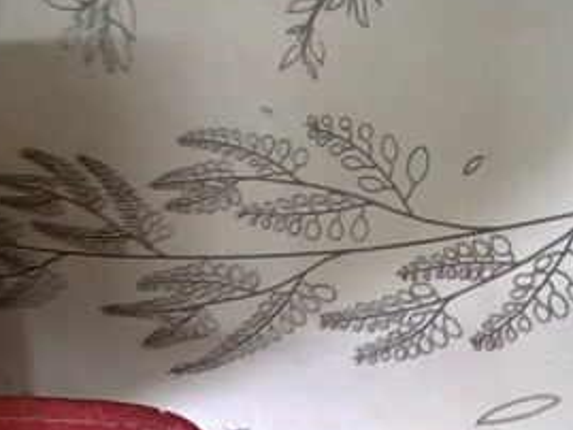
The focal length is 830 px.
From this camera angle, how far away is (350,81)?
10.6 cm

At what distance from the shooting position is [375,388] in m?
0.116

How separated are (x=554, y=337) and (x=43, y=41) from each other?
0.080 metres

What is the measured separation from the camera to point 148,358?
0.125 m

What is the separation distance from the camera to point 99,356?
0.127m

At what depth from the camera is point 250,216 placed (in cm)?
11.5

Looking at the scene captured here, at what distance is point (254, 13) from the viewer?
0.354 feet

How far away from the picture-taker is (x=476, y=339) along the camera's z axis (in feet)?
0.361

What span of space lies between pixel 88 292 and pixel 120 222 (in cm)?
1.3

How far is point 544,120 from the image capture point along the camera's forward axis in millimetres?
101

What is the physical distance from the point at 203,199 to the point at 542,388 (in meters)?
0.052

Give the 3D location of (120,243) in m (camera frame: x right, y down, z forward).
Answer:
(-0.025, 0.004, 0.122)

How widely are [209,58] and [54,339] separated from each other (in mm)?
51

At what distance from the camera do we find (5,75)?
120mm

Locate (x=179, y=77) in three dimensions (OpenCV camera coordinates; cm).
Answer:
(-1.5, -1.9, 11.3)

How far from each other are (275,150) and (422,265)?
25 millimetres

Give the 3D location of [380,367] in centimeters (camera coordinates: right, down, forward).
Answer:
(1.3, 2.1, 11.5)

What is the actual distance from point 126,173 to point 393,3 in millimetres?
44
